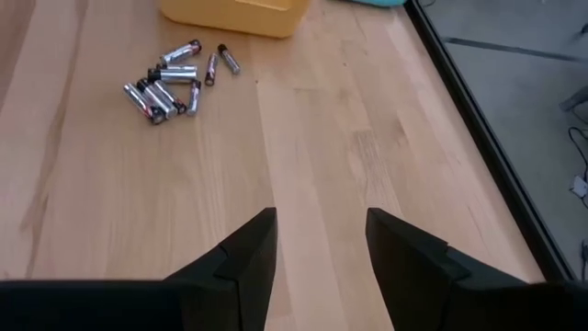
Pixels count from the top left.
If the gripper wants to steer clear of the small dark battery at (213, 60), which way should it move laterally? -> Right
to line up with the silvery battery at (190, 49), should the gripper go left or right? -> Left
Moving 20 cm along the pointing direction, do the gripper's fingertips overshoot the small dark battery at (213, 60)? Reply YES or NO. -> NO
